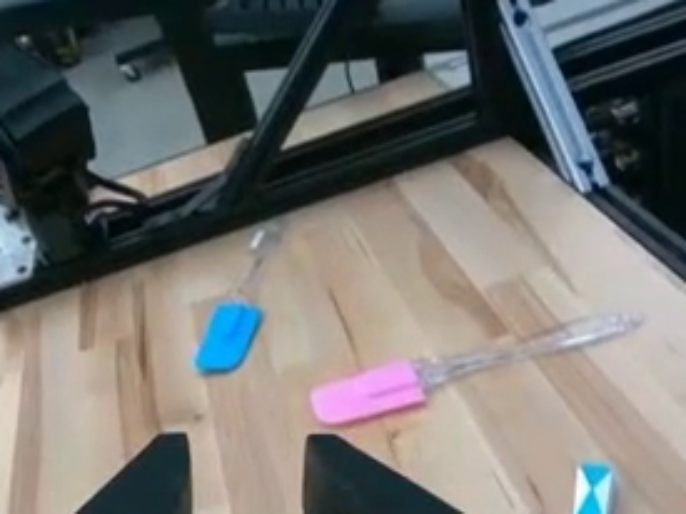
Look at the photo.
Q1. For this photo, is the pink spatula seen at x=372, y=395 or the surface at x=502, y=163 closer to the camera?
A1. pink spatula seen at x=372, y=395

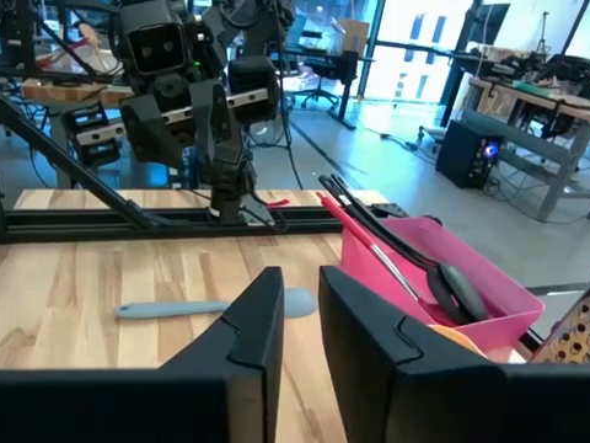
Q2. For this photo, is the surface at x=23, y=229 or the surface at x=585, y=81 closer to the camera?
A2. surface at x=23, y=229

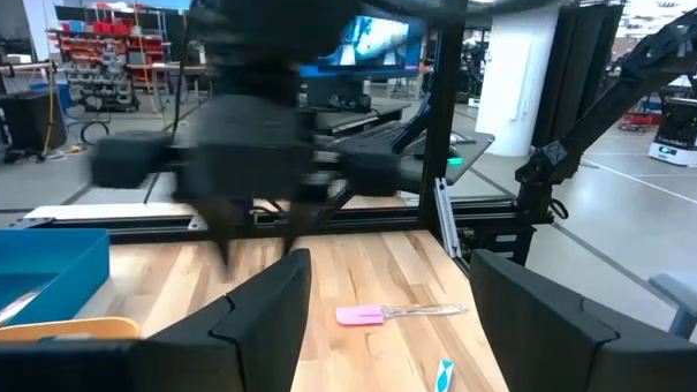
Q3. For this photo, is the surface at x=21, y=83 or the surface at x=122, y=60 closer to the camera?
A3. surface at x=21, y=83

